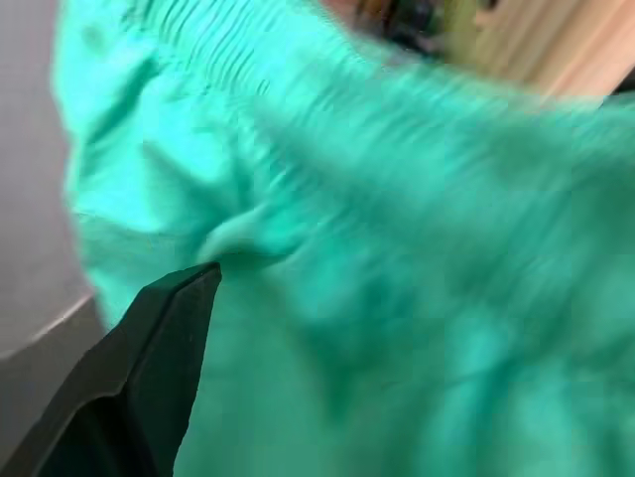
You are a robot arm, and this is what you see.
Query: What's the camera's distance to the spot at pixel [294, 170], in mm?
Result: Somewhere near 104 mm.
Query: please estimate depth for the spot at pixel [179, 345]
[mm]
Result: About 78 mm from the camera.
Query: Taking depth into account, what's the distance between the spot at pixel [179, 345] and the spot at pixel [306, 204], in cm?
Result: roughly 4.7 cm
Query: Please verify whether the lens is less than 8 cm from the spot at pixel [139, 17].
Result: No
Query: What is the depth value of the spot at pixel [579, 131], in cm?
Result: Around 9.0 cm.
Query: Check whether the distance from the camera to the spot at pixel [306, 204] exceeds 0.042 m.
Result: Yes
